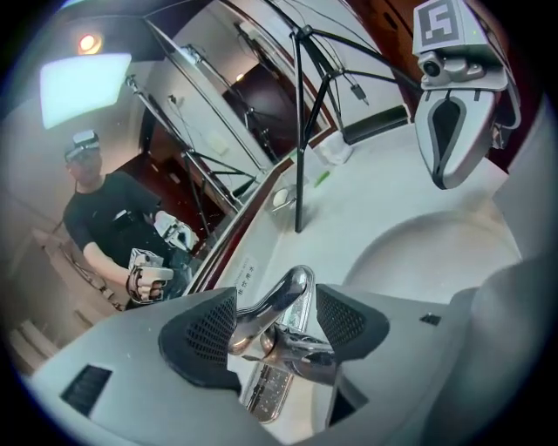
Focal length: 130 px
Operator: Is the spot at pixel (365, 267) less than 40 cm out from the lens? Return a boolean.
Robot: true
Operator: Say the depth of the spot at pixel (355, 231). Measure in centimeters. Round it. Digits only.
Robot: 24
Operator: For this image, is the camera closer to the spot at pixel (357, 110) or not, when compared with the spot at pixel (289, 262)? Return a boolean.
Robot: false
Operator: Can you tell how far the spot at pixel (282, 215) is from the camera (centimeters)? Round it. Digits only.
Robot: 39
